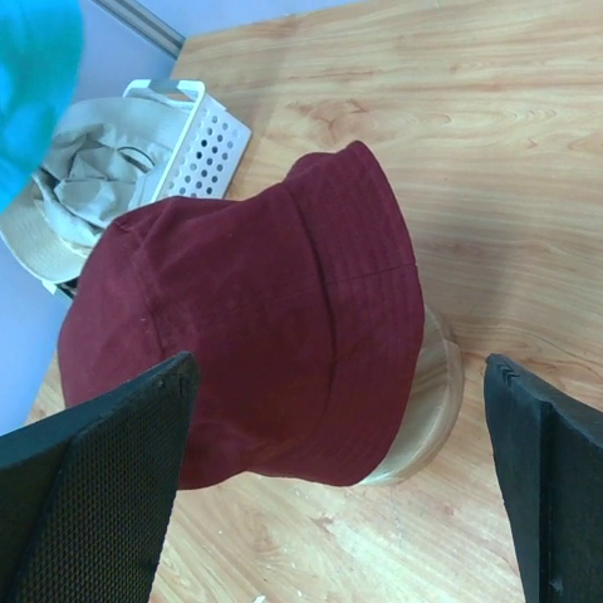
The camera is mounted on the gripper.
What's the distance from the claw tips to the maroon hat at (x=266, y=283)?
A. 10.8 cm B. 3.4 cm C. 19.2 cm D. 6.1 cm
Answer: A.
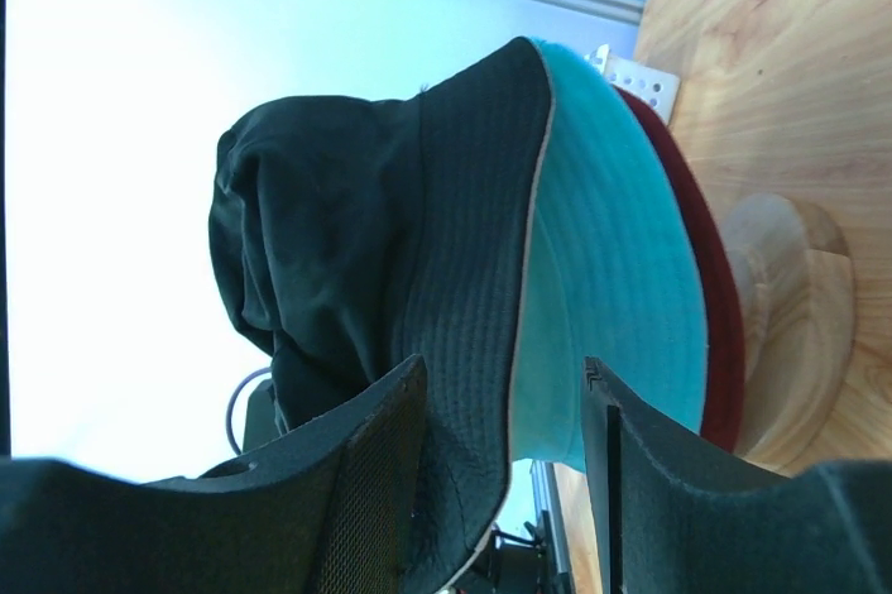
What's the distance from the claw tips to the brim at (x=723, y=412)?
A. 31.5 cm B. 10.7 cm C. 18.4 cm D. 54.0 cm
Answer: B.
